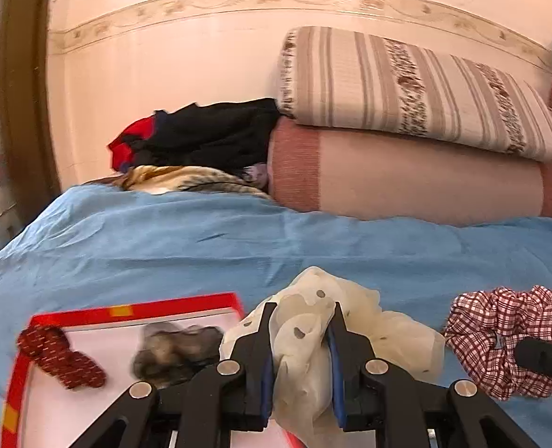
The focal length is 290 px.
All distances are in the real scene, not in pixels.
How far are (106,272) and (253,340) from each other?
37.3 centimetres

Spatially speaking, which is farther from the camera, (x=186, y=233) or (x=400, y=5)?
(x=400, y=5)

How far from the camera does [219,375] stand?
7.5cm

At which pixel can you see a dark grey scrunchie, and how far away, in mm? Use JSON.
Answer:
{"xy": [174, 352], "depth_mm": 192}

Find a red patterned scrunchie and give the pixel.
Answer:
(61,357)

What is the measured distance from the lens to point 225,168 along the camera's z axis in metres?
0.65

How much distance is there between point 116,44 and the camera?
2.427 ft

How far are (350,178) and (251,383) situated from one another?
1.797ft

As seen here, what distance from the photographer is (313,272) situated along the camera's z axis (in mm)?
146

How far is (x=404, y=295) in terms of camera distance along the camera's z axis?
0.34 metres

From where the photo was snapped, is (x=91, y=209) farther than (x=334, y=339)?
Yes

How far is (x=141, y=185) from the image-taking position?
0.61 metres

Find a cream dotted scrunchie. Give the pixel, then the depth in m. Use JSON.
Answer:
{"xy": [302, 357], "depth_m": 0.085}

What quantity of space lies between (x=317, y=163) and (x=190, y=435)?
571 millimetres

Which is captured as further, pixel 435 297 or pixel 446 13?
pixel 446 13

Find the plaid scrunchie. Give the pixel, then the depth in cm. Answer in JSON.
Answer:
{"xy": [504, 331], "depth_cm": 12.6}

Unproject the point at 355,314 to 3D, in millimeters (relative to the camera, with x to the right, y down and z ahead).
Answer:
(37, 43, 128)

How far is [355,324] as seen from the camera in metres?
0.12

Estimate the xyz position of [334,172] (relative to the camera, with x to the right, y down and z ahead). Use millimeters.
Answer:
(118, -107, 582)

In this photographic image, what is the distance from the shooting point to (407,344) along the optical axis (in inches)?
4.51

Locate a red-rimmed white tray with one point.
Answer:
[13, 416]

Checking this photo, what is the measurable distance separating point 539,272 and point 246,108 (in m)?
0.77
